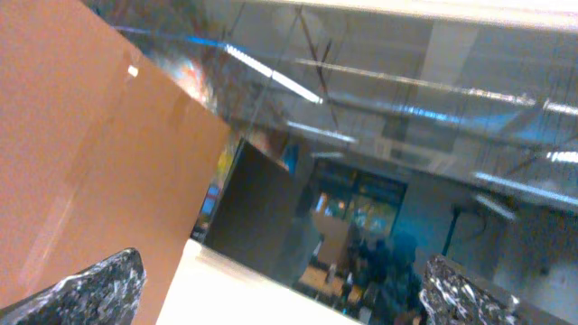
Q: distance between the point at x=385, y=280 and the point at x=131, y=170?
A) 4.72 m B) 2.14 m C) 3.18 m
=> B
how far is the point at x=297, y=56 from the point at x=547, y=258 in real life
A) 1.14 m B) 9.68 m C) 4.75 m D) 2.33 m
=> D
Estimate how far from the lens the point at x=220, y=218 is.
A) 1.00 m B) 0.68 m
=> A
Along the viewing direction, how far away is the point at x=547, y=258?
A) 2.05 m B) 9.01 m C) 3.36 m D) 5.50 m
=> A
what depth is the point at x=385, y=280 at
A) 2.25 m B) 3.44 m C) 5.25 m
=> A
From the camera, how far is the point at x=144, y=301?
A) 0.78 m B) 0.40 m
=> A
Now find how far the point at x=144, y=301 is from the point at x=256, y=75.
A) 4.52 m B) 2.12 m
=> B
